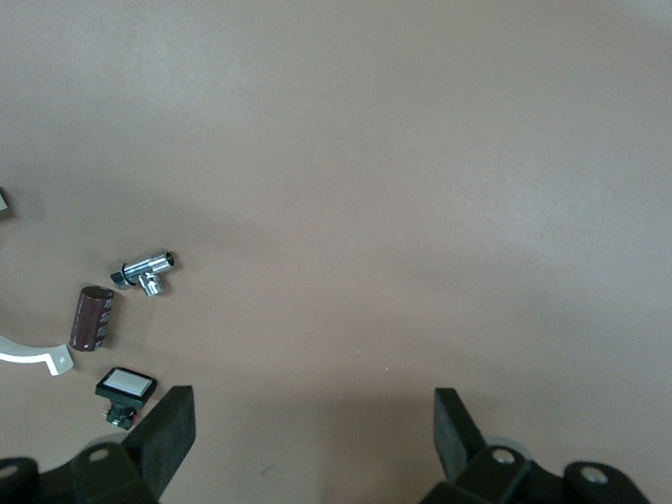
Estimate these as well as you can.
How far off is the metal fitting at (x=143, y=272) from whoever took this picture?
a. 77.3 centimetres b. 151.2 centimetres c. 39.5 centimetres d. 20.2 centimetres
c.
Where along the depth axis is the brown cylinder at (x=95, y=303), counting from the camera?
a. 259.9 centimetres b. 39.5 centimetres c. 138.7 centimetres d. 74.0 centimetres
b.
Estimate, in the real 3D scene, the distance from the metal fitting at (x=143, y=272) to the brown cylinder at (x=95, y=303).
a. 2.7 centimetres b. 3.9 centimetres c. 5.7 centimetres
c.
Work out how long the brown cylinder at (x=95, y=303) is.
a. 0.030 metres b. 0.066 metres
b.
